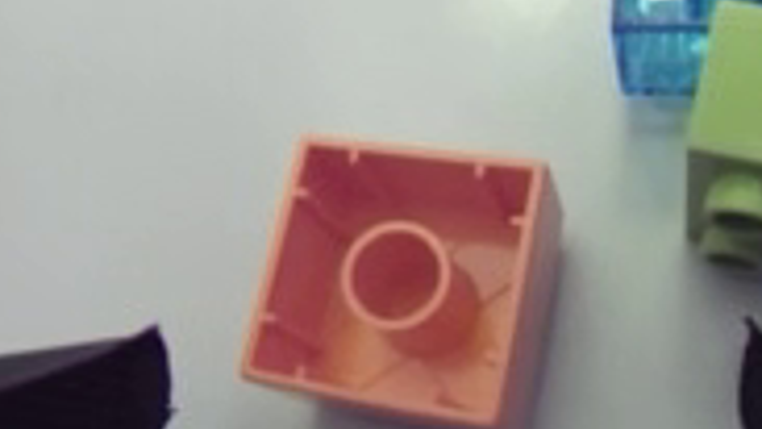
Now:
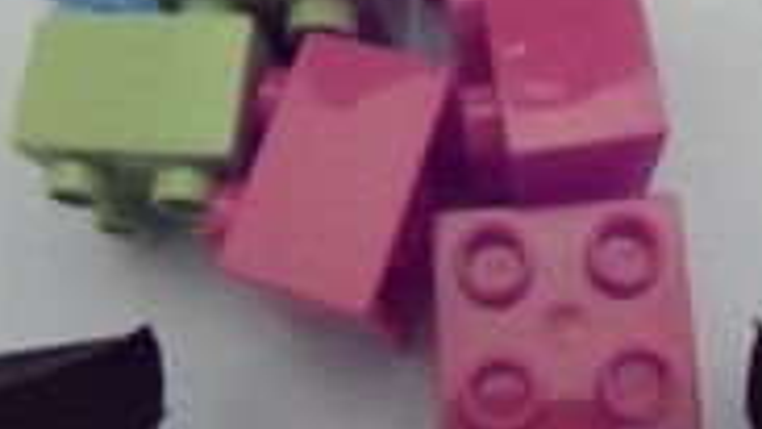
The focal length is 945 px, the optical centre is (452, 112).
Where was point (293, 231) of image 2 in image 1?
out of view
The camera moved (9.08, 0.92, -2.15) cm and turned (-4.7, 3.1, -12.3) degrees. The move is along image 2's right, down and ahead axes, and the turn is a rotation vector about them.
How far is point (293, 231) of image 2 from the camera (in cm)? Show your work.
Same point in image 1: out of view, so can't triangulate
Estimated depth: about 10.6 cm
